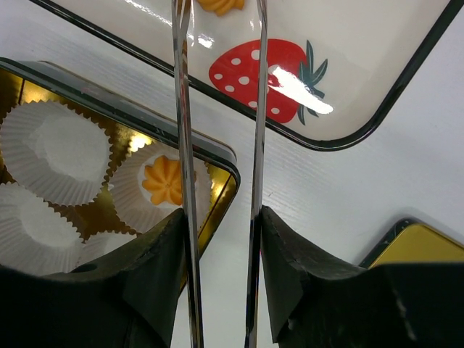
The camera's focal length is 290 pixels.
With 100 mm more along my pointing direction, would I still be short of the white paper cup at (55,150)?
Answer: No
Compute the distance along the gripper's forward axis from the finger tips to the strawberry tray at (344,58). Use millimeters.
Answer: 114 mm
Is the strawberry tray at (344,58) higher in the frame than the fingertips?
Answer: Yes
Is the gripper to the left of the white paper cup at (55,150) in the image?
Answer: No
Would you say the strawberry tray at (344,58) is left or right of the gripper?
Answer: Right
